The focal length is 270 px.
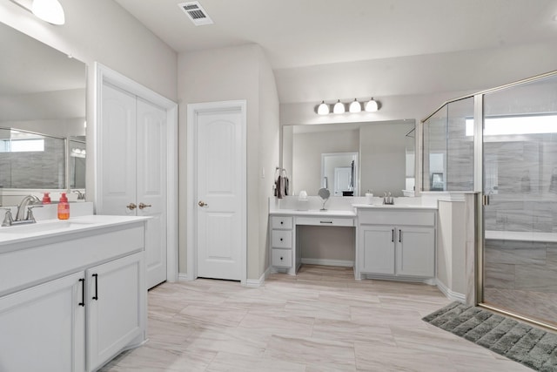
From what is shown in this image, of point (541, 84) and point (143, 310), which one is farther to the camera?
point (541, 84)

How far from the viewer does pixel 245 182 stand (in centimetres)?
305

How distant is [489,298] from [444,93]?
8.08 ft

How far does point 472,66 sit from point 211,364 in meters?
4.03

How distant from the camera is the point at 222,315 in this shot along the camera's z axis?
2.35 metres

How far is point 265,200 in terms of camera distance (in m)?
3.32

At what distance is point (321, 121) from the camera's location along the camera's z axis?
3.88m

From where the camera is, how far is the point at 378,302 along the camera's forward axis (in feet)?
8.67

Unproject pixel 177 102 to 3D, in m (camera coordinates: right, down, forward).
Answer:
(-1.20, -1.00, 3.23)

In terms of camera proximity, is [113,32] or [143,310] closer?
[143,310]

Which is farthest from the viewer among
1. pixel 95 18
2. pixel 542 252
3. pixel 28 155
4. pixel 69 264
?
pixel 542 252

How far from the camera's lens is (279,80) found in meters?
3.72

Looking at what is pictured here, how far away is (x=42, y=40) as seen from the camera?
1.78 meters

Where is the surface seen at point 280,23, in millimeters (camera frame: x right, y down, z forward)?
(21, -1596, 2646)

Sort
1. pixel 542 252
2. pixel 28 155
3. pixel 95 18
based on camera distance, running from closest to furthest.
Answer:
pixel 28 155
pixel 95 18
pixel 542 252

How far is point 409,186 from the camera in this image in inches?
142

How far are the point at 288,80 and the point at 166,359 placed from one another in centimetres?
334

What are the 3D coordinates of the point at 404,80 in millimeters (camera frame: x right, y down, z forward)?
(1612, -1350, 3459)

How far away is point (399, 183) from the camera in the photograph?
3635 mm

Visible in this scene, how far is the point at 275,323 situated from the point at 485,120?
271cm

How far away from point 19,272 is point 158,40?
103 inches

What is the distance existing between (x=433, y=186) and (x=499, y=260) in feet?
3.27

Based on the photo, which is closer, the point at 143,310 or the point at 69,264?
the point at 69,264
